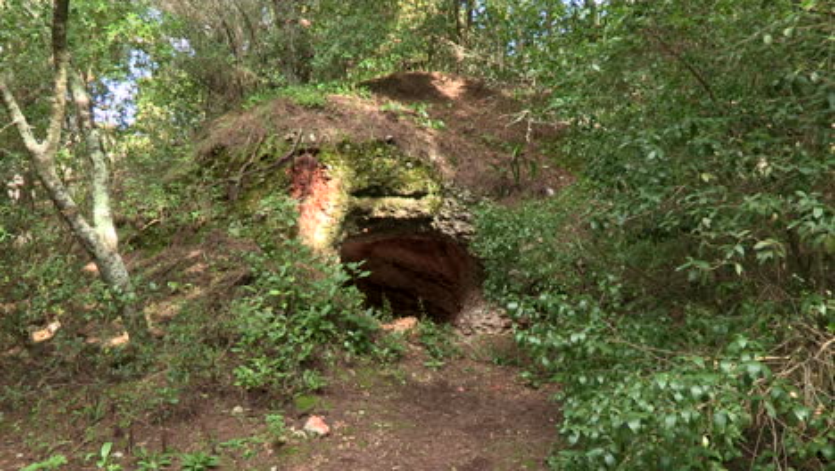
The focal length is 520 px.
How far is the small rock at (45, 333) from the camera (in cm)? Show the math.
Endpoints: (31, 340), (61, 324)
Actual size ≈ 43.5 cm
Size in the image = √((61 − 31)² + (340 − 324)²) = 34 px
Distance from the camera = focal length × actual size ÷ size in the image = 520 × 43.5 ÷ 34 = 665.3 cm
